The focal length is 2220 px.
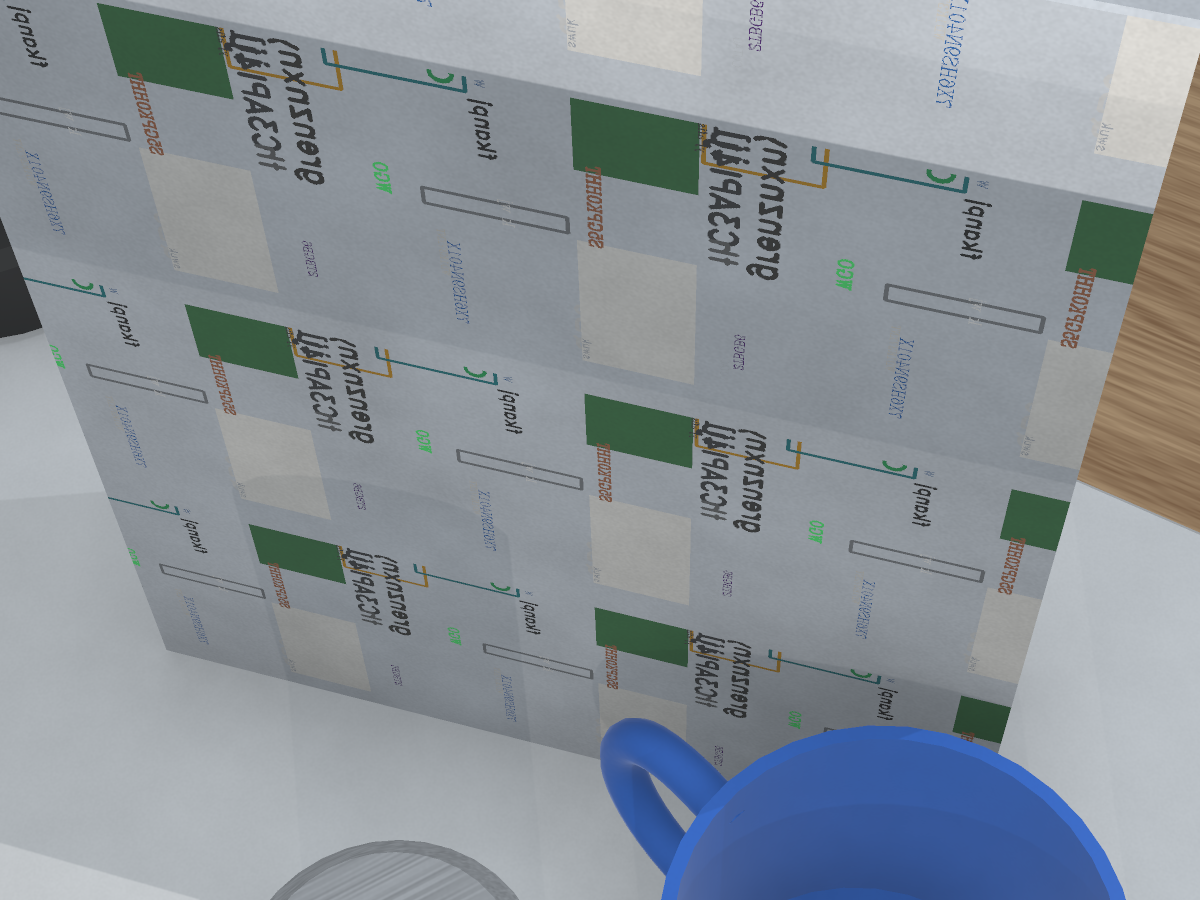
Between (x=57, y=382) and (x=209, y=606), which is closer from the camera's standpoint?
(x=209, y=606)

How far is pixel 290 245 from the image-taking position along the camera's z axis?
0.396 meters

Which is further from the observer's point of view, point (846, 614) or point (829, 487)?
point (846, 614)

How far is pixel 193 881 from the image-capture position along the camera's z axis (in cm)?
52.2

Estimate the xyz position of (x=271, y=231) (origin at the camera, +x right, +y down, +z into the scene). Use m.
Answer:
(-0.058, -0.039, 0.395)

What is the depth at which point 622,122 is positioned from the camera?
34.4 centimetres

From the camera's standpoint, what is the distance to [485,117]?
1.156ft

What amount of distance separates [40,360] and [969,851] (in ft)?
0.946

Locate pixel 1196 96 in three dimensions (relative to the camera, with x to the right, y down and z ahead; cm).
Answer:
(44.4, -26.3, 165.3)

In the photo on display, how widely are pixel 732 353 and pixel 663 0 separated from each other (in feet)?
0.271

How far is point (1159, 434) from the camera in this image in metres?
1.486

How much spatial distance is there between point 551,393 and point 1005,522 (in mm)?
86

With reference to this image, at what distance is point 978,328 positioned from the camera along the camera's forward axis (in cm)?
36.1

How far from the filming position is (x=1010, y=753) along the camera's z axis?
1.759 ft

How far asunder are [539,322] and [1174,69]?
13.1 cm

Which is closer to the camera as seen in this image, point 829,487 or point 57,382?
point 829,487

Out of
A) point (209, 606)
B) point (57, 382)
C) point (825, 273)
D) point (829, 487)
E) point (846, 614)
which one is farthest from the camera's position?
point (57, 382)

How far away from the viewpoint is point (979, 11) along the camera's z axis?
0.304m

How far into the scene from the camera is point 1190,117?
164.2cm

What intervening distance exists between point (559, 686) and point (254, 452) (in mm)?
96

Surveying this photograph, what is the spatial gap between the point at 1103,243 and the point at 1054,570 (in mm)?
240

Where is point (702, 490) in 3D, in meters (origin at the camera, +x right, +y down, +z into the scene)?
(0.020, 0.008, 0.424)

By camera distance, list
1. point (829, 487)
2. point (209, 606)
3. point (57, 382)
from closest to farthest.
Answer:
point (829, 487) → point (209, 606) → point (57, 382)
